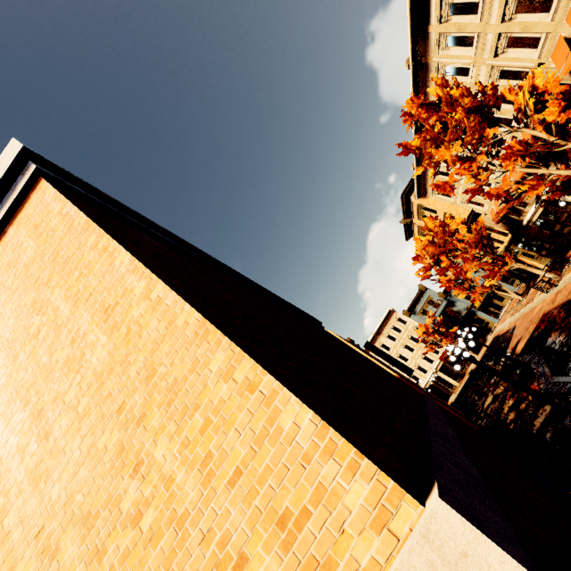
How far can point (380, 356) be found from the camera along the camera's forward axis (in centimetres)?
2856

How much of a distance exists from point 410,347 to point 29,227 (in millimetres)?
47841

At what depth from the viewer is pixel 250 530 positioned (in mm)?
1608

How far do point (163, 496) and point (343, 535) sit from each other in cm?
120

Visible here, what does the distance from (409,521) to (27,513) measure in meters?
3.02

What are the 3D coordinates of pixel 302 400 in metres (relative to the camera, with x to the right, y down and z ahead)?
(0.10, 0.70, 1.73)

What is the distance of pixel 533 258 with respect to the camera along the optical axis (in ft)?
95.3

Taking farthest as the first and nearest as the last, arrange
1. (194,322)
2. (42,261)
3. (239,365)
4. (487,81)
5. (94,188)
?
(487,81), (94,188), (42,261), (194,322), (239,365)

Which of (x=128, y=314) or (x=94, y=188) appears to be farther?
(x=94, y=188)

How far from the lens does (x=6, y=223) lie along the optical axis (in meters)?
4.31

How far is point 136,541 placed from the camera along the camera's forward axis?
74.1 inches

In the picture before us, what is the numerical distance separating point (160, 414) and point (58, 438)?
1180mm

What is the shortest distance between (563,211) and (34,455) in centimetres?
3175

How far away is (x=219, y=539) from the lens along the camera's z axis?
1663 mm

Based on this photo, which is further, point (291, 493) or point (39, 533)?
point (39, 533)

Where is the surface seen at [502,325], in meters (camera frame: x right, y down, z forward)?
(25.68, 4.69, 33.75)

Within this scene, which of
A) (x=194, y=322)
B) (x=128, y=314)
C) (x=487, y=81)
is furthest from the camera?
(x=487, y=81)

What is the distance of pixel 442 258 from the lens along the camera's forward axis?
103ft

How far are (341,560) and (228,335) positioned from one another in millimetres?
1416

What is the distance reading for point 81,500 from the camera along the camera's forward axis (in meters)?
2.18

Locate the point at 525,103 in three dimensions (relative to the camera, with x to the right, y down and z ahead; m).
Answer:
(10.54, -8.03, 12.56)

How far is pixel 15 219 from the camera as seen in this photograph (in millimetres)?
4254

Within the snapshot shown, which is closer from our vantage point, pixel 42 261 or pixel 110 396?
pixel 110 396
